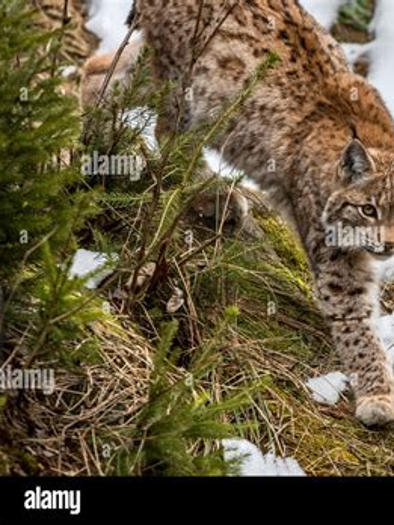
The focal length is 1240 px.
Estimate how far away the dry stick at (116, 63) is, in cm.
512.3
